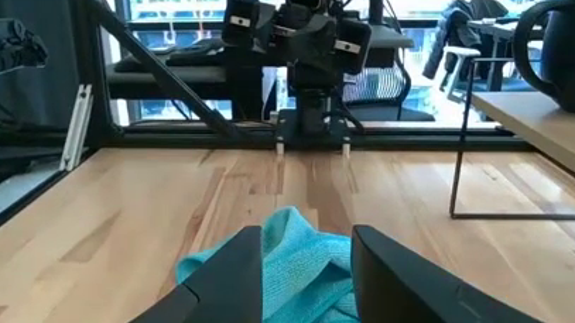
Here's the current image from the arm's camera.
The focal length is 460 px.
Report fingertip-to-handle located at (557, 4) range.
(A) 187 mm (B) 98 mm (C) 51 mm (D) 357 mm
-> (D)
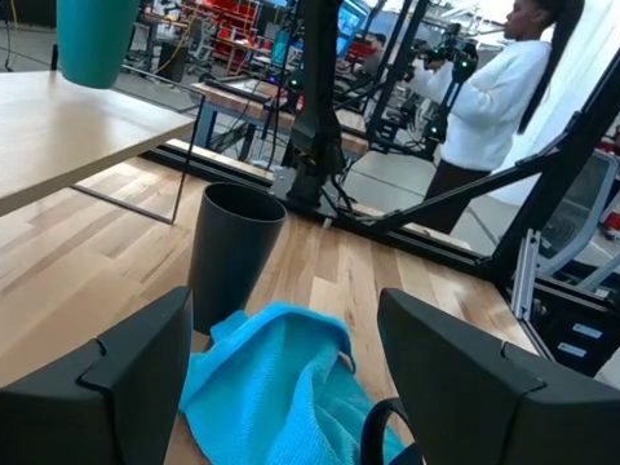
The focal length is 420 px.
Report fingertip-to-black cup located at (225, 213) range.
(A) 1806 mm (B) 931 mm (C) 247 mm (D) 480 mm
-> (C)
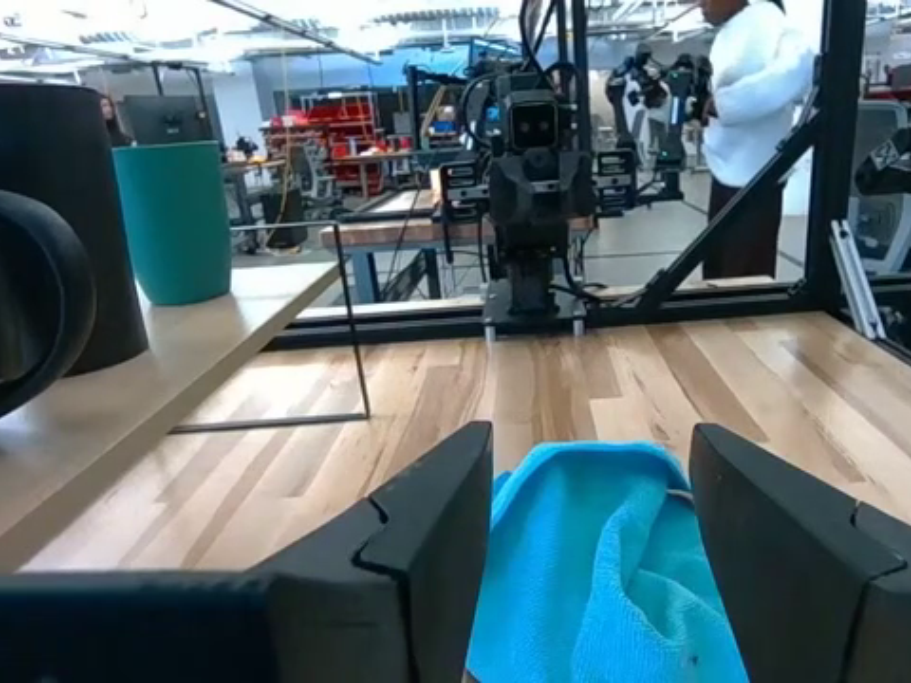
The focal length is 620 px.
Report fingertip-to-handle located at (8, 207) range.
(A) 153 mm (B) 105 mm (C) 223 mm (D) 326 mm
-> (C)
